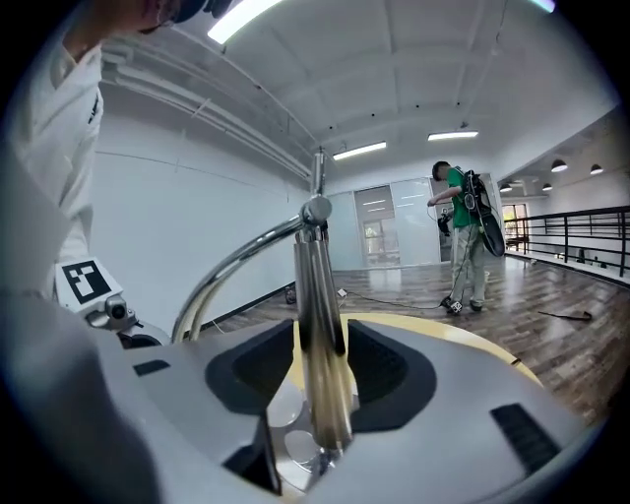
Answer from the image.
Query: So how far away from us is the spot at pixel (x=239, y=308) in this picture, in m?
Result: 2.12 meters, roughly.
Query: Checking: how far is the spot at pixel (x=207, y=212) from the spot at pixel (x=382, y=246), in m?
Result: It comes to 4.10 meters.
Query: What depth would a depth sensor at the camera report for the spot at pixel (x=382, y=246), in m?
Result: It's about 4.01 meters away.
